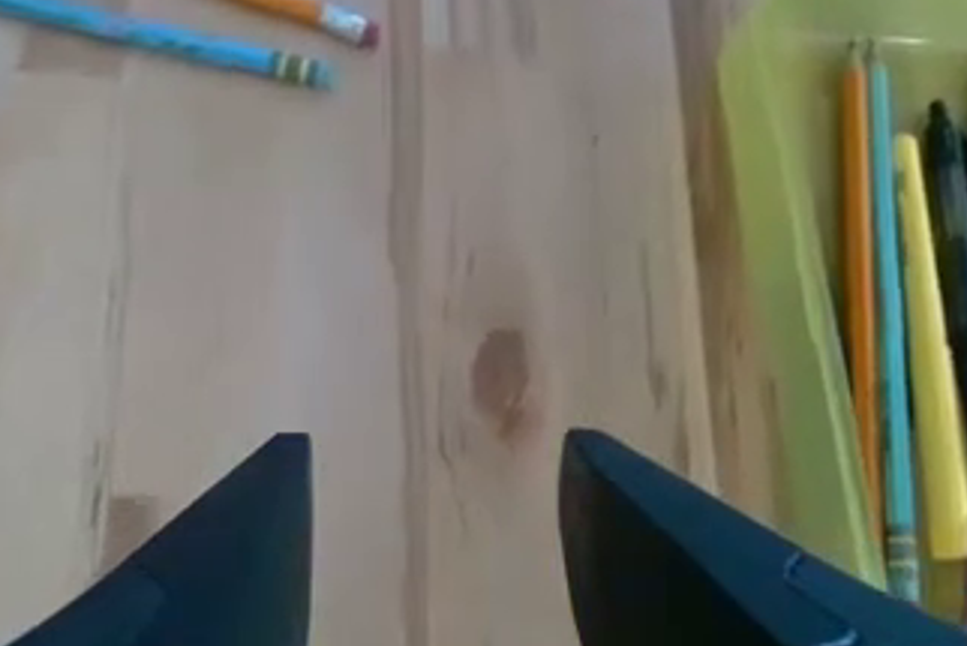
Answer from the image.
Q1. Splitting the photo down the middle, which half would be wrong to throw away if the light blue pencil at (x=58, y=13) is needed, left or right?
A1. Left.

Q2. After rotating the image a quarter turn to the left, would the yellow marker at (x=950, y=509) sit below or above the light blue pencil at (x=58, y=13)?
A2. Above.

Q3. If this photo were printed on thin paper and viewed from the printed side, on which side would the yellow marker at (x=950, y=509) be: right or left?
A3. Right.

